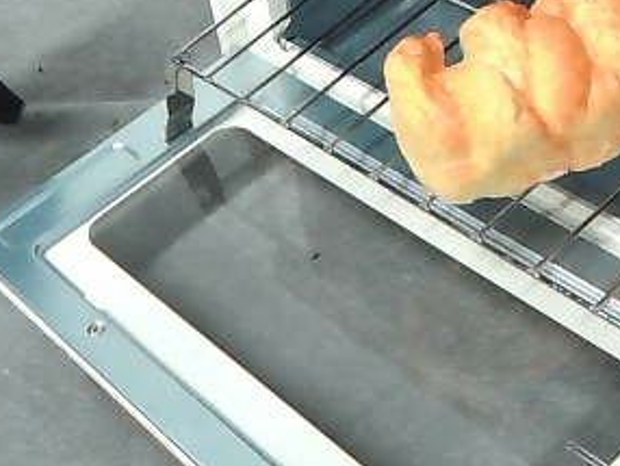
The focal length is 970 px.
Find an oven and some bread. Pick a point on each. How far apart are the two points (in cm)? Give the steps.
Oven: at (441, 397), depth ≈ 37.9 cm
Bread: at (586, 74), depth ≈ 30.1 cm
Offset across the image ≈ 10.6 cm
Depth offset = 37.9 - 30.1 = 7.8 cm
Distance = √(offset across the image² + depth offset²) = √(10.6² + 7.8²) = 13.2 cm
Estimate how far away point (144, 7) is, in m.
0.56
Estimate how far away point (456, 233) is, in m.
0.38
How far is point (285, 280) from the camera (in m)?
0.43
